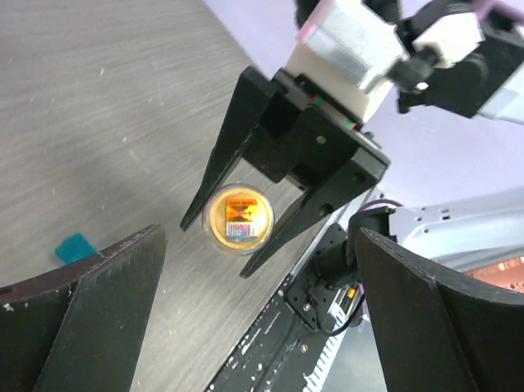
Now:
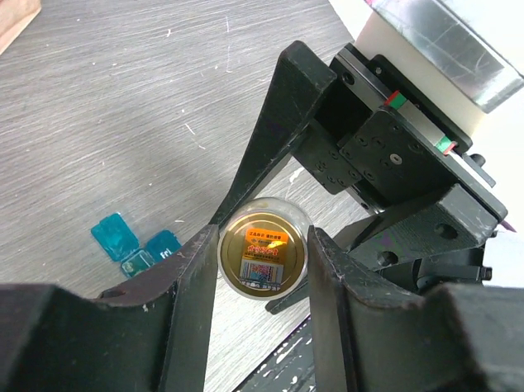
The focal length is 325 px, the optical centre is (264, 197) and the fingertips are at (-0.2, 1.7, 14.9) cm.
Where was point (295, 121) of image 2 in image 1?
[251, 120]
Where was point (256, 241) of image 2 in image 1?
[235, 208]
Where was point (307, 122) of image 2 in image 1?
[257, 122]
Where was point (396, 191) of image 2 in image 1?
[323, 162]
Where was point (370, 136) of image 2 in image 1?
[302, 127]
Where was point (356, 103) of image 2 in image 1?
[289, 107]
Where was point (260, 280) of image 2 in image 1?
[242, 235]
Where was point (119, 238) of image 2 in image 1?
[83, 255]
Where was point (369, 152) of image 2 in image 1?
[303, 138]
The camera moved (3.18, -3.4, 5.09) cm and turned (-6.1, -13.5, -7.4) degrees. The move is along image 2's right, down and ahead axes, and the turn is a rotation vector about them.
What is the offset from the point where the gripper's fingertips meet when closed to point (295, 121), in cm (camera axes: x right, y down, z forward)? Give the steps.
Same point in image 1: (251, 120)
Lens distortion: small
Without the rotation = (251, 120) rotated by (6.1, 13.5, 7.4) degrees = (342, 84)
Parallax in x = 342 - 295 = 47 px
Pixels from centre = 342 - 264 = 78 px
Depth = (focal length * move right - pixels from centre * move ahead) / parallax = (325 * 3.18 - 78 * 5.09) / 47 = (1033.5 - 397.02) / 47 = 636.48 / 47 = 13.5 cm
Right of the camera = (x - centre x) * depth / focal length = (295 - 264) * 13.5 / 325 = 1.3 cm
Down from the camera = (y - centre y) * depth / focal length = (121 - 197) * 13.5 / 325 = -3.2 cm
From the fingertips = (right, down, depth) - fingertips = (1.3, -3.2, 13.5) - (-0.2, 1.7, 14.9) = (1.5, -4.9, -1.4) cm
Is that point where the fingertips would close? no
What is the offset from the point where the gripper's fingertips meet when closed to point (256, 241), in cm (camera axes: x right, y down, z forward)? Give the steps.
Same point in image 1: (235, 208)
Lens distortion: small
Without the rotation = (235, 208) rotated by (6.1, 13.5, 7.4) degrees = (313, 174)
Parallax in y = 174 - 241 = -67 px
Pixels from centre = 174 - 197 = -23 px
Depth = (focal length * move down - pixels from centre * move ahead) / parallax = (325 * (-3.4) - (-23) * 5.09) / (-67) = (-1105 - (-117.07)) / (-67) = -987.93 / (-67) = 14.7 cm
Right of the camera = (x - centre x) * depth / focal length = (256 - 264) * 14.7 / 325 = -0.4 cm
Down from the camera = (y - centre y) * depth / focal length = (241 - 197) * 14.7 / 325 = 2.0 cm
From the fingertips = (right, down, depth) - fingertips = (-0.4, 2.0, 14.7) - (-0.2, 1.7, 14.9) = (-0.2, 0.3, -0.2) cm
Is that point where the fingertips would close? yes
